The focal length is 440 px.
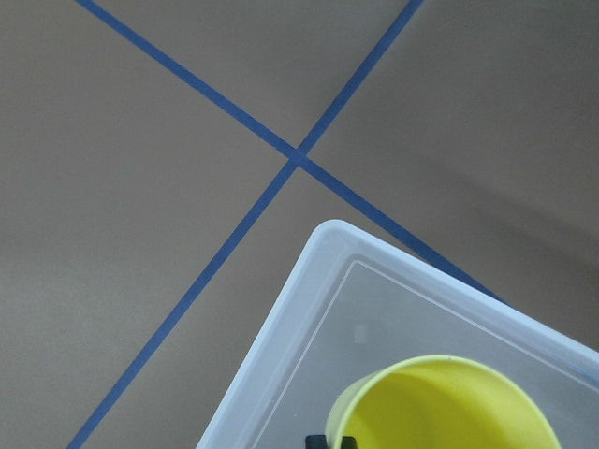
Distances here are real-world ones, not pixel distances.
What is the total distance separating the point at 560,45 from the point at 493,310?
226 millimetres

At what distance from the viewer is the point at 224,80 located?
1.247 feet

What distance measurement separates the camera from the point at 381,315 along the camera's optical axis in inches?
12.84

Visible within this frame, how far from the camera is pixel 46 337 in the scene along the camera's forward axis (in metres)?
0.387

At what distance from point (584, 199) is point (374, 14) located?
215mm

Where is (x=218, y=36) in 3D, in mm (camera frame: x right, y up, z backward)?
(-72, 170, -387)

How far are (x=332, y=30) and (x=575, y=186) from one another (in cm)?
22.3

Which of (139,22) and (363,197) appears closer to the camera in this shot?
(363,197)

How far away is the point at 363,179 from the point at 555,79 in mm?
158

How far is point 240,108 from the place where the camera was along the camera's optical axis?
37.4 centimetres

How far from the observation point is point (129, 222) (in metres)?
0.383

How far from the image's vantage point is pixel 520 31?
33.1 centimetres

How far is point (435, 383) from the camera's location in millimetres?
216

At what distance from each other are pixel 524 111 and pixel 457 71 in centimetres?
5.9

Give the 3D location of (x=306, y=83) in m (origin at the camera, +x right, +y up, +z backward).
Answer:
(0.005, 0.120, -0.363)

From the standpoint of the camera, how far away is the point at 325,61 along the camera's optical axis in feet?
1.188

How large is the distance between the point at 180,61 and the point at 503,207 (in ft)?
0.980

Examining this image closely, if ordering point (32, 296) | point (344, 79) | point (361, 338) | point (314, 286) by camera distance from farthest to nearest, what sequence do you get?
point (32, 296)
point (344, 79)
point (361, 338)
point (314, 286)

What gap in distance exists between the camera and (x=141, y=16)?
406 millimetres

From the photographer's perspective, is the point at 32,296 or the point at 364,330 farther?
the point at 32,296

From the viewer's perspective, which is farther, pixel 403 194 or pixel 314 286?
pixel 403 194

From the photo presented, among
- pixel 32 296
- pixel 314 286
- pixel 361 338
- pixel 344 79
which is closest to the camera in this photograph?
pixel 314 286

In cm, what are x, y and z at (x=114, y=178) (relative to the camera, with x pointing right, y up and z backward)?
(-16.7, 4.4, -39.2)
